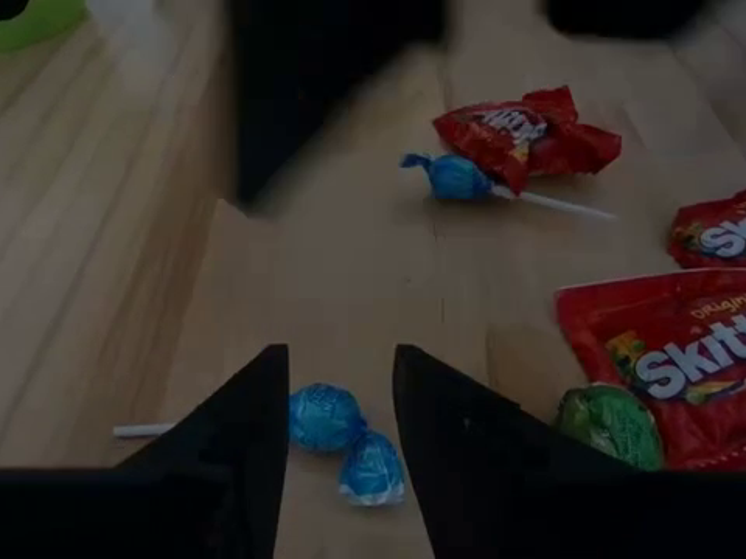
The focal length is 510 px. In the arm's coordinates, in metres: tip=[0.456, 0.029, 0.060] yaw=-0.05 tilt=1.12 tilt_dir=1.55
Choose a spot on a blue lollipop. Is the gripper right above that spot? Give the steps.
Blue lollipop: pixel (327, 418)
Going straight down, the gripper lands at: (347, 466)
Gap right in the image ~ -0.006 m
Gap up in the image ~ 0.012 m
Image right, in the arm's axes = (cos(yaw), sin(yaw)) = (cos(-0.05), sin(-0.05)) = (0.999, -0.050)
Image up, in the arm's axes = (-sin(yaw), cos(yaw)) = (0.050, 0.999)
Move = gap right * image right + gap up * image up = -0.006 * (0.999, -0.050) + 0.012 * (0.050, 0.999) = (-0.005, 0.012) m
Goal = tip + move = (0.456, 0.029) + (-0.005, 0.012) = (0.451, 0.041) m
Length of the move = sqrt((-0.005)**2 + 0.012**2) = 0.013 m
Lined up (within 0.02 m)? 0.013 < 0.02, so yes
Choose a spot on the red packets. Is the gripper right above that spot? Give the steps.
Red packets: pixel (686, 350)
Going straight down, the gripper lands at: (347, 466)
Gap right in the image ~ 0.107 m
Gap up in the image ~ 0.030 m
Image right, in the arm's axes = (cos(yaw), sin(yaw)) = (cos(-0.05), sin(-0.05)) = (0.999, -0.050)
Image up, in the arm's axes = (-sin(yaw), cos(yaw)) = (0.050, 0.999)
Move = gap right * image right + gap up * image up = 0.107 * (0.999, -0.050) + 0.030 * (0.050, 0.999) = (0.108, 0.025) m
Goal = tip + move = (0.456, 0.029) + (0.108, 0.025) = (0.564, 0.054) m
Length of the move = sqrt(0.108**2 + 0.025**2) = 0.111 m
Lined up (within 0.02 m)? 0.111 >= 0.02, so no
